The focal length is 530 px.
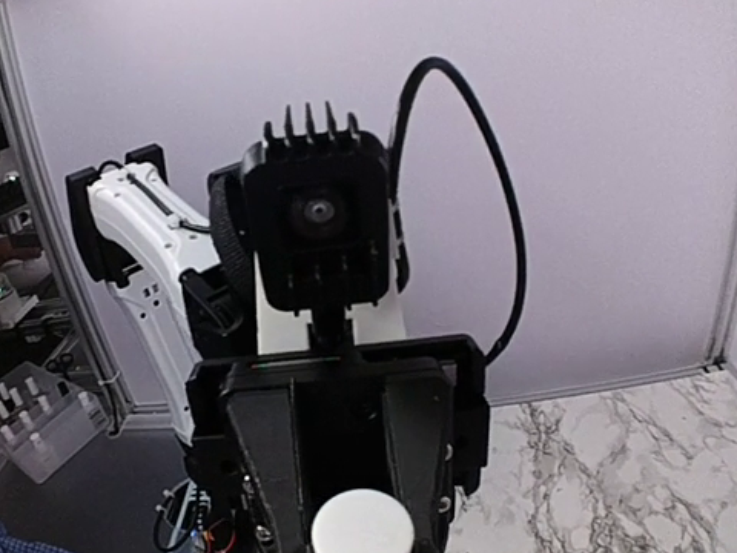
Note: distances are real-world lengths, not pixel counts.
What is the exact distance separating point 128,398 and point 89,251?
0.461 metres

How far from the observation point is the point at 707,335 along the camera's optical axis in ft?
2.539

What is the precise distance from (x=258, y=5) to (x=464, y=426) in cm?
56.7

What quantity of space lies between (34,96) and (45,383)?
525mm

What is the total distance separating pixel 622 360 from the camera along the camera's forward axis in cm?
78.6

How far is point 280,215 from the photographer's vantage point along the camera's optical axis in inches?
5.10

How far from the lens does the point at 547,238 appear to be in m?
0.701

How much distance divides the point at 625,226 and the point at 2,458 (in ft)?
3.514

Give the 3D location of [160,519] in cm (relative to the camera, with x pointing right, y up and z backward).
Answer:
(-27.0, -31.5, -60.2)

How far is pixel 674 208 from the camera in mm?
684

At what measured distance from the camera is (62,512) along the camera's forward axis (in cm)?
62.0

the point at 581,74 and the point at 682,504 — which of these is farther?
the point at 581,74

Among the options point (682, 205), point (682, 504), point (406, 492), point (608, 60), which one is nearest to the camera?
point (406, 492)

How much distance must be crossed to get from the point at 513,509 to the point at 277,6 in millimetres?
660

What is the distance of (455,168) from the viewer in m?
0.660

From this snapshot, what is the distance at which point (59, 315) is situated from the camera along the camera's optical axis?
117.3 cm

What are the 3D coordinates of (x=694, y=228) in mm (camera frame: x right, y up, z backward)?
(494, 77, -697)

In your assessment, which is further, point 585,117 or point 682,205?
point 682,205

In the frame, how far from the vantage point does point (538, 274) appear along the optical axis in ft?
2.367

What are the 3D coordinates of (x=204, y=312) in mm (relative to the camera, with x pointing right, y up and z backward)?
(-97, -21, -303)

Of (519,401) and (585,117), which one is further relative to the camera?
(519,401)

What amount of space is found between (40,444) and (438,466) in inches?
30.93

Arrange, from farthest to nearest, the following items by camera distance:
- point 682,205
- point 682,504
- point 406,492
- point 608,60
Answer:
point 682,205
point 608,60
point 682,504
point 406,492
